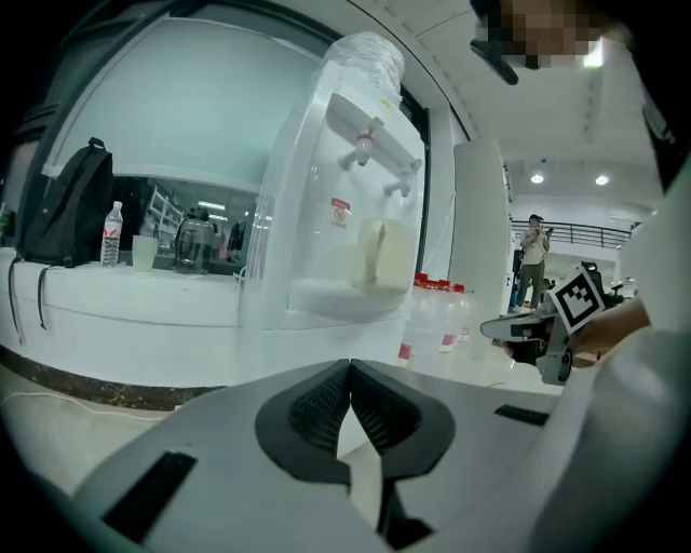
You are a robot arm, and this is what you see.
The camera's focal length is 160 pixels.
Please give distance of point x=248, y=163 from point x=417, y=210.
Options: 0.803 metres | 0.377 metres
0.803 metres
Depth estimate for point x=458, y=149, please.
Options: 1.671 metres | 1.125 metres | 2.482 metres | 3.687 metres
1.125 metres
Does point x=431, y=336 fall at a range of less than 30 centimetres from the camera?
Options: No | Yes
No
